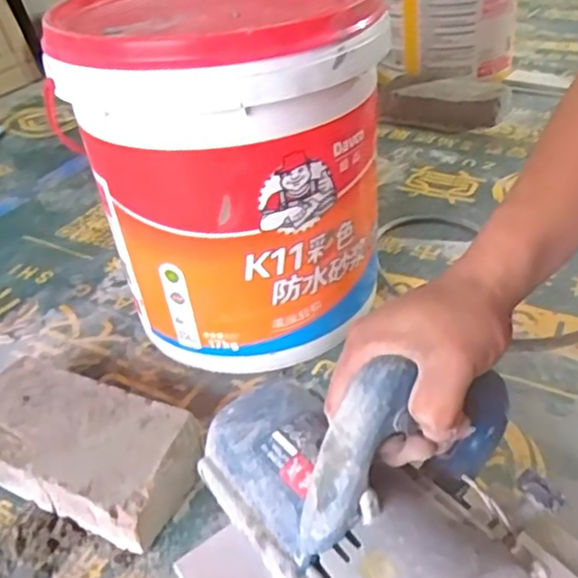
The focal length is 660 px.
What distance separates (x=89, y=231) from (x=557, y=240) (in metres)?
0.71

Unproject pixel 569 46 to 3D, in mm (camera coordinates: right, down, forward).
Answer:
(634, -547, 1409)

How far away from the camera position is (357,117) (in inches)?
22.72

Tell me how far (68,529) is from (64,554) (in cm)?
1.7

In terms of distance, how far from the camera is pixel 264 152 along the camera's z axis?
53.7cm

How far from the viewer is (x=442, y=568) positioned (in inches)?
13.66

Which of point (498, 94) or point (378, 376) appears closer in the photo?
point (378, 376)

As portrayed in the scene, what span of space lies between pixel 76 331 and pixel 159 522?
11.25 inches

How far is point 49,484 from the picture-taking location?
1.798 ft

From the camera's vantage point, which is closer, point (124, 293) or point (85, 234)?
point (124, 293)

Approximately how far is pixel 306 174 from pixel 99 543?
0.34 metres

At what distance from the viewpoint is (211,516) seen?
559 mm

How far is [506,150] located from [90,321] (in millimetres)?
674

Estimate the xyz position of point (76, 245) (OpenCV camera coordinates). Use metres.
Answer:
(-0.291, -0.064, 0.921)

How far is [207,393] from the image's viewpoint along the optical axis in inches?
26.36

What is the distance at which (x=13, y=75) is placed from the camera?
142.4 cm

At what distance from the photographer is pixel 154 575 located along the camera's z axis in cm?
52.7

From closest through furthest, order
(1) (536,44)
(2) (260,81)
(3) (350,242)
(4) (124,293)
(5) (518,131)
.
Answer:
(2) (260,81) → (3) (350,242) → (4) (124,293) → (5) (518,131) → (1) (536,44)

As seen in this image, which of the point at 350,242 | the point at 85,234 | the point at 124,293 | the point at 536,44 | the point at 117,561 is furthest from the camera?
the point at 536,44

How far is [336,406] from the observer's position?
37.2cm

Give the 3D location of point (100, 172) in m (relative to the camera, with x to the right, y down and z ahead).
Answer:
(-0.168, -0.107, 0.593)

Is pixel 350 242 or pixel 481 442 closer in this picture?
pixel 481 442

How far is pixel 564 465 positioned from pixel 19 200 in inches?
33.75
